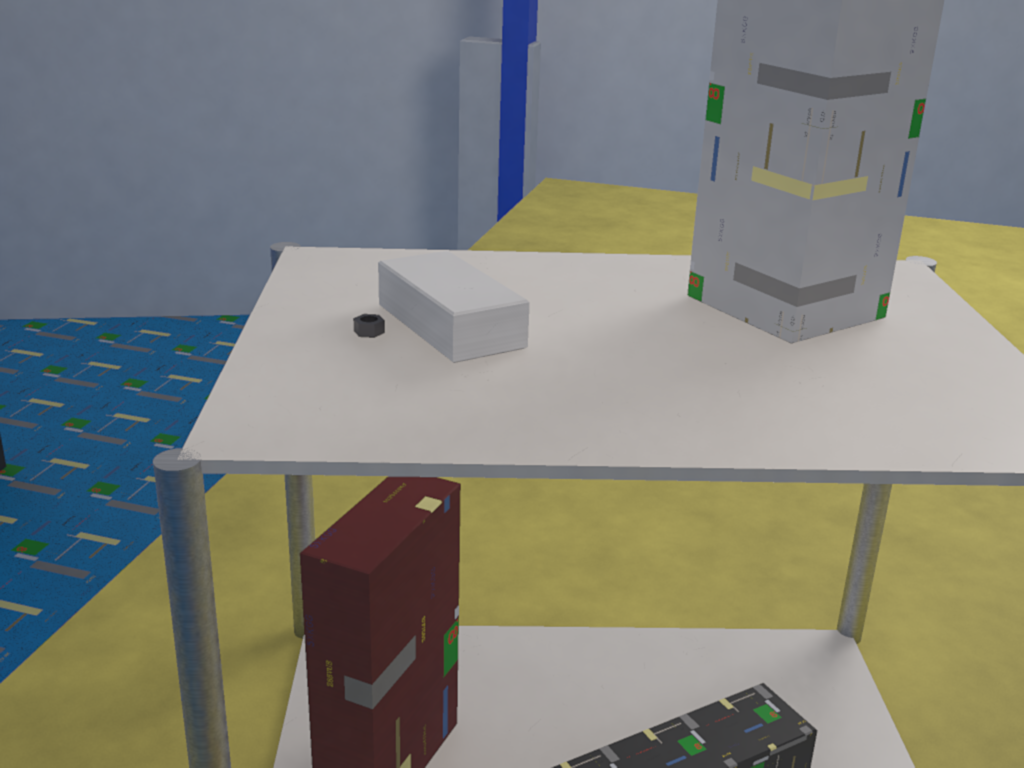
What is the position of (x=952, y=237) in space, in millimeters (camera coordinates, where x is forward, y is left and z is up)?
(1603, -627, 209)

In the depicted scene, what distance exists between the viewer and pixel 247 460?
0.41 meters

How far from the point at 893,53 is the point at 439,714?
41.5cm

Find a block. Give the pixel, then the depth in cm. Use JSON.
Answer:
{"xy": [453, 305], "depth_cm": 49.3}

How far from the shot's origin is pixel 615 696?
2.264ft

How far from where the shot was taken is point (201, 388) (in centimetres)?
259.9

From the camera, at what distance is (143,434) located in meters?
2.39

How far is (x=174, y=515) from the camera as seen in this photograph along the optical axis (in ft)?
1.35

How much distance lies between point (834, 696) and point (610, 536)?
0.728ft

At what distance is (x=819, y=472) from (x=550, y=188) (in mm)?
1399

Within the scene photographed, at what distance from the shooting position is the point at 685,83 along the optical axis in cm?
291.4

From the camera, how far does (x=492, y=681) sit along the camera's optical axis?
0.70 m

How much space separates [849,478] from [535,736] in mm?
312

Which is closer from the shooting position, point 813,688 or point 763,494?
point 813,688

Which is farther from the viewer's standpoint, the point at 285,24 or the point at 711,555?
the point at 285,24

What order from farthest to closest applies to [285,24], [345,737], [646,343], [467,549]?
[285,24]
[467,549]
[345,737]
[646,343]

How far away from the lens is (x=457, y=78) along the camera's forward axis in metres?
2.83

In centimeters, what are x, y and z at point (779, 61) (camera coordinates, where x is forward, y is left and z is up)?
(49.7, -11.8, 14.2)
